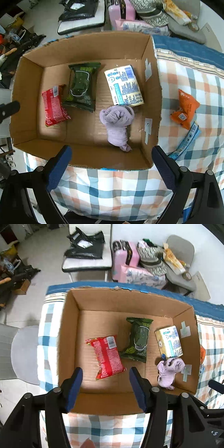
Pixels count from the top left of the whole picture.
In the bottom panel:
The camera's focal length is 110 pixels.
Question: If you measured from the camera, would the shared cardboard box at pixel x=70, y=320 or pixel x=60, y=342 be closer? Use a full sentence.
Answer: Comparing the shared cardboard box at pixel x=70, y=320 and pixel x=60, y=342, the smaller distance from the camera belongs to pixel x=60, y=342.

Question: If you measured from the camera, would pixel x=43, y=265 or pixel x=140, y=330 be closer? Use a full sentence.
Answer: Comparing pixel x=43, y=265 and pixel x=140, y=330, the smaller distance from the camera belongs to pixel x=140, y=330.

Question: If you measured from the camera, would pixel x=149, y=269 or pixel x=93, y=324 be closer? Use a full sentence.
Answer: Comparing pixel x=149, y=269 and pixel x=93, y=324, the smaller distance from the camera belongs to pixel x=93, y=324.

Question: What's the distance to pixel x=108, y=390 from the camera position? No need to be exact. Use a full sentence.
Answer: In this image, the depth of pixel x=108, y=390 is roughly 26 cm.

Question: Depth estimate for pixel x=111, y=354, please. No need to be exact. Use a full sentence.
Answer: Seen from the camera, pixel x=111, y=354 lies at a depth of 25 cm.

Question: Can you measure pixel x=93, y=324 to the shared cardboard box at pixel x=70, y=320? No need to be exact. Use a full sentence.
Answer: As the crow flies, pixel x=93, y=324 to the shared cardboard box at pixel x=70, y=320 is 8 cm.

